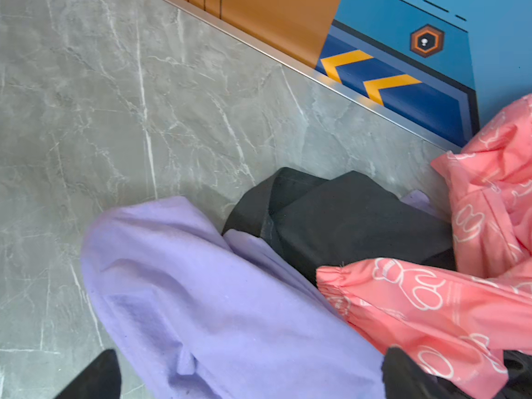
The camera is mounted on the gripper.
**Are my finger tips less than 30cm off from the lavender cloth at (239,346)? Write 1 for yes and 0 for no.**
1

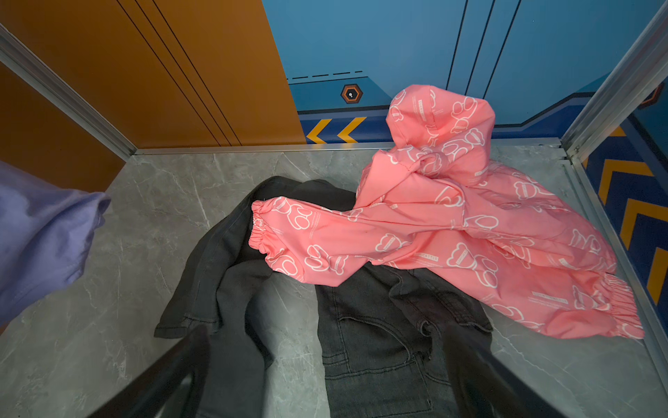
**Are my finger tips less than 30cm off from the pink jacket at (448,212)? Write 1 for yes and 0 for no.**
1

